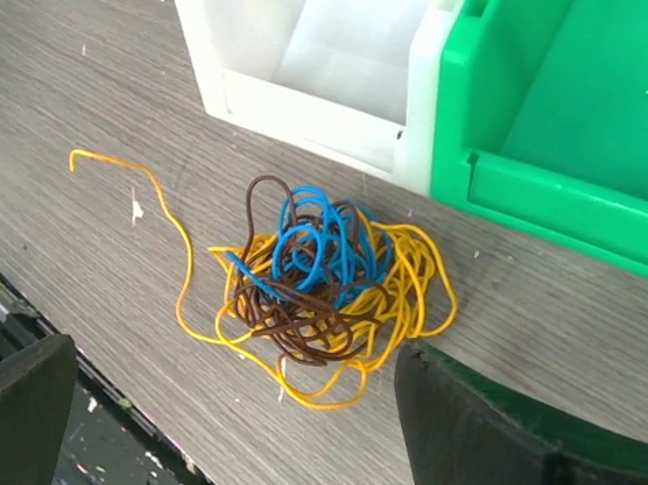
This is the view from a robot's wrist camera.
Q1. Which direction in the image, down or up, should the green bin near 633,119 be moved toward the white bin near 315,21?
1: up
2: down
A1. 1

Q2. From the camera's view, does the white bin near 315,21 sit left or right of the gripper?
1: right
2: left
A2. 1

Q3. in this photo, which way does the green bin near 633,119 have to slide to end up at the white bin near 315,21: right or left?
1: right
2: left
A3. 2

